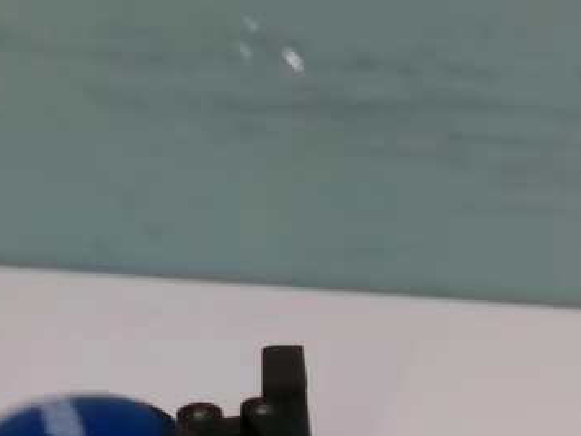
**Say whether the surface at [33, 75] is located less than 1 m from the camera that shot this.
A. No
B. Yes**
B.

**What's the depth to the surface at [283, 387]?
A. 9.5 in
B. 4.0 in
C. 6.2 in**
C.

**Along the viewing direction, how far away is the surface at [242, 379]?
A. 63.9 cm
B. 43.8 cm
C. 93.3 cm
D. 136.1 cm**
B.

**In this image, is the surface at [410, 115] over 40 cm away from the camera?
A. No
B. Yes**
B.

